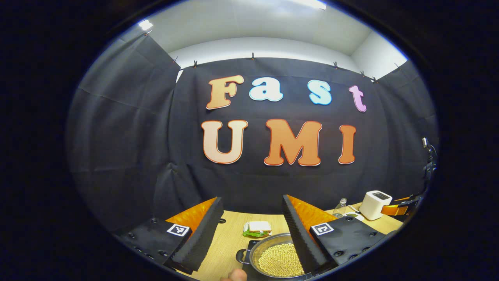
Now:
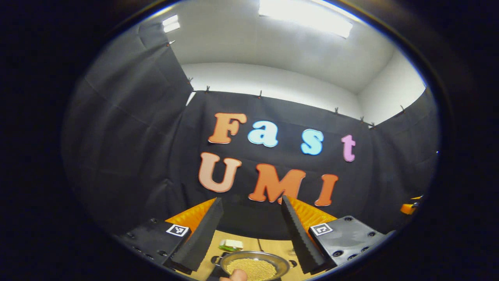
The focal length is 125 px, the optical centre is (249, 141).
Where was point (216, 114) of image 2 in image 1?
[209, 82]
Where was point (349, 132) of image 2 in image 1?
[354, 83]
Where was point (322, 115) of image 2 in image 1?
[323, 68]
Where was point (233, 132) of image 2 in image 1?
[232, 94]
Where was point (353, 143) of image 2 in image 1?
[361, 93]
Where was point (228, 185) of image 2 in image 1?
[238, 153]
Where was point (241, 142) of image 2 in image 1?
[243, 101]
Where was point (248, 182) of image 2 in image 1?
[260, 144]
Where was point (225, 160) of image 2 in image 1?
[229, 123]
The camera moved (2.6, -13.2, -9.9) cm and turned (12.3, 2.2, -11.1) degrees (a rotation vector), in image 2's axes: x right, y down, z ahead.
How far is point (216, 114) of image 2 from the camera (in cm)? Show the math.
Match in image 1: (209, 82)
Lens distortion: too large to triangulate
Estimated depth ≈ 106.5 cm
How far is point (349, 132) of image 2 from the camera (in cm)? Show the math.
Match in image 1: (354, 83)
Lens distortion: too large to triangulate
Estimated depth ≈ 92.1 cm
